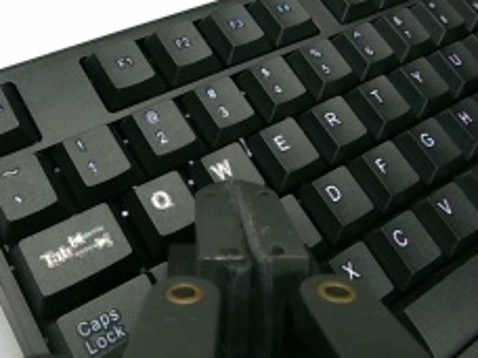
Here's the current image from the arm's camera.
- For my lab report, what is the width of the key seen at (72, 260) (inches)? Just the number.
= 0.7
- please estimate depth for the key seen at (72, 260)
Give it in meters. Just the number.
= 0.100
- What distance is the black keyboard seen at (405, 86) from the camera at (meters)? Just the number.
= 0.144
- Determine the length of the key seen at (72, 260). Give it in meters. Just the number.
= 0.025
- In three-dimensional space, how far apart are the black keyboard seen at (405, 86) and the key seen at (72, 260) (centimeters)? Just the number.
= 11.4
